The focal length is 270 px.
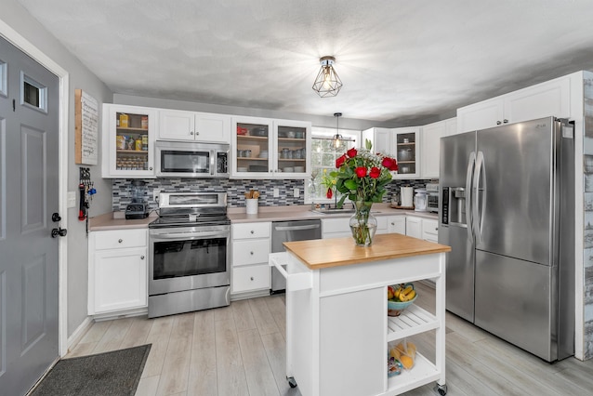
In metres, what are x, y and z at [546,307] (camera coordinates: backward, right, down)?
(-1.94, 1.83, 0.80)

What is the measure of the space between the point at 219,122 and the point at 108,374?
256cm

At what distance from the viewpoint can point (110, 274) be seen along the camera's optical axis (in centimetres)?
254

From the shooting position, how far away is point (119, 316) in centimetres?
265

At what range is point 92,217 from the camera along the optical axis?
255cm

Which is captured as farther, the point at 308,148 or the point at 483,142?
the point at 308,148

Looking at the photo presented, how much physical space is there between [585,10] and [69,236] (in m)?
3.96

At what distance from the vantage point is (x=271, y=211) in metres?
3.70

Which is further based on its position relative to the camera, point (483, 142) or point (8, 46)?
point (483, 142)

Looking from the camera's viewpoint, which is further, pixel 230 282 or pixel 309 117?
pixel 309 117

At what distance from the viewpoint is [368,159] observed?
1588 millimetres

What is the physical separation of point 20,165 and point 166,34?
1284 mm

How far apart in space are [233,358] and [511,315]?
2.25 metres

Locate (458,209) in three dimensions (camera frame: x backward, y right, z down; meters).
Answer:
(-2.61, 1.60, 0.11)

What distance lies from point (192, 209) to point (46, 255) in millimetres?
1540

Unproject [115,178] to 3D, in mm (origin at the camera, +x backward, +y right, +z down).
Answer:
(-2891, -1970, -217)

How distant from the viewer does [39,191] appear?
1.80 meters

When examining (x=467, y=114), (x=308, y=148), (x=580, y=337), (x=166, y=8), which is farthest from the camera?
(x=308, y=148)

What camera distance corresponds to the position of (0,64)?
58.2 inches

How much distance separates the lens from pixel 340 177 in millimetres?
1616

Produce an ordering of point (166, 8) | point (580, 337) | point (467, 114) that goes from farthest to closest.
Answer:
point (467, 114) > point (580, 337) > point (166, 8)

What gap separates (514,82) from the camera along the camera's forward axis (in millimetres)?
2788

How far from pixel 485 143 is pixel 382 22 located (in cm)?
140
